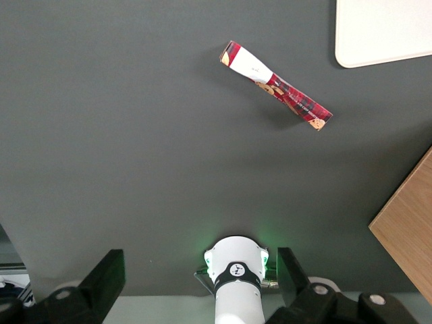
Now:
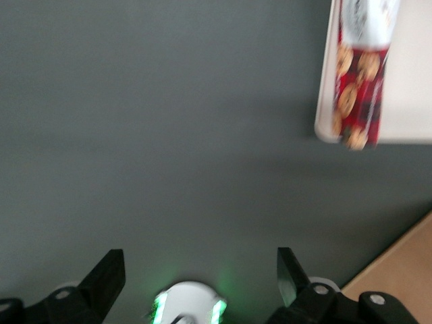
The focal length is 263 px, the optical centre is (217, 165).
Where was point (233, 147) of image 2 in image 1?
[262, 93]
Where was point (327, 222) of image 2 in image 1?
[354, 154]
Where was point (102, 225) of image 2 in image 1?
[145, 192]
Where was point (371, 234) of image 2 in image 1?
[395, 160]
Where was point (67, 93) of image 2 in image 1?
[107, 64]
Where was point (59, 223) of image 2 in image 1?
[104, 197]
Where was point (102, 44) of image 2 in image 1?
[137, 12]
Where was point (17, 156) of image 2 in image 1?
[63, 135]
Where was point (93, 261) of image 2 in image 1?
[139, 231]
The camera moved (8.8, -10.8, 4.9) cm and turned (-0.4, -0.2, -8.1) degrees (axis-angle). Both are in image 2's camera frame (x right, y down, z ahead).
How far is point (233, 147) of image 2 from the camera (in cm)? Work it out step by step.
Match in image 1: (262, 93)
Lens distortion: small
Corrected for the turn = (262, 93) rotated by (0.4, 0.2, 8.1) degrees = (273, 98)
Parallax in y = 98 − 147 = -49 px
Pixels from centre = 98 − 165 = -67 px
Depth = (focal length × move down − pixels from centre × move ahead) / parallax = (263 × (-10.8) − (-67) × 4.9) / (-49) = (-2840.4 − (-328.3)) / (-49) = -2512.1 / (-49) = 51.3 cm
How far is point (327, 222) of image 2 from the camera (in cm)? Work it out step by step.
Match in image 1: (354, 154)
Lens distortion: small
Corrected for the turn = (354, 154) rotated by (0.4, 0.2, 8.1) degrees = (355, 172)
Parallax in y = 172 − 222 = -50 px
Pixels from centre = 172 − 165 = 7 px
Depth = (focal length × move down − pixels from centre × move ahead) / parallax = (263 × (-10.8) − 7 × 4.9) / (-50) = (-2840.4 − 34.3) / (-50) = -2874.7 / (-50) = 57.5 cm
